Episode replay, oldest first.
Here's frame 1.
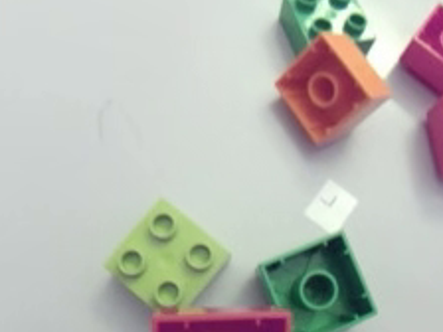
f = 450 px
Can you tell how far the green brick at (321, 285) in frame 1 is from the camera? About 6.0 inches.
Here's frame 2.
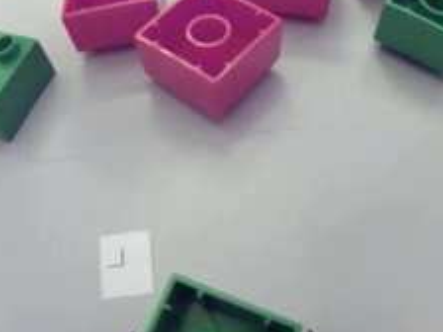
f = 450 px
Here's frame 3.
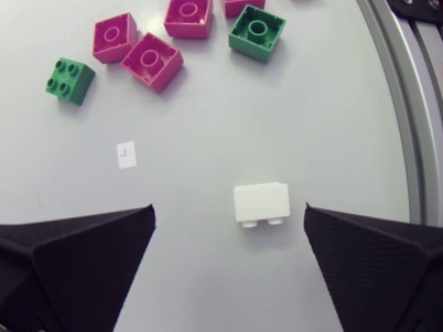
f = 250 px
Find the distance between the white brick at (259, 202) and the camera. About 5.5 inches.
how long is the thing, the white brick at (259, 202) About 1.2 inches.
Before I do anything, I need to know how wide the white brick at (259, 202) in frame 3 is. About 0.8 inches.
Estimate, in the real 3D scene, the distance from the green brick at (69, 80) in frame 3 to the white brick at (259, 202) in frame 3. About 6.5 inches.
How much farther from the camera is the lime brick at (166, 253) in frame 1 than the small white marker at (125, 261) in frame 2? 1.0 inches.
